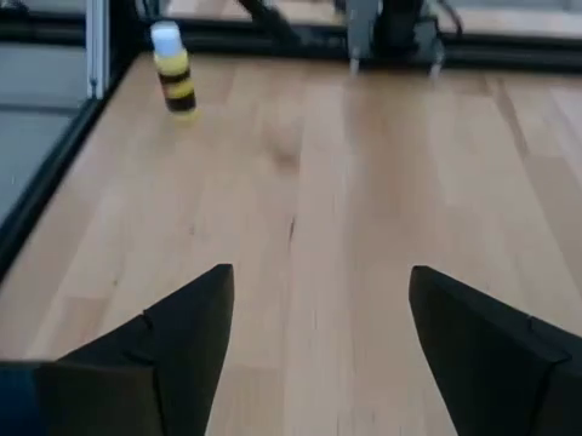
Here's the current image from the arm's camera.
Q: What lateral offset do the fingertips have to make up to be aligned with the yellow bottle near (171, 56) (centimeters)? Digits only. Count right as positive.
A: -12.8
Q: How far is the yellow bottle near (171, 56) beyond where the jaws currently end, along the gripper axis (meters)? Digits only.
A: 0.325
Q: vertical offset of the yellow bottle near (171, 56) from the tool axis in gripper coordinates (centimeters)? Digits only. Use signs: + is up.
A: 6.7
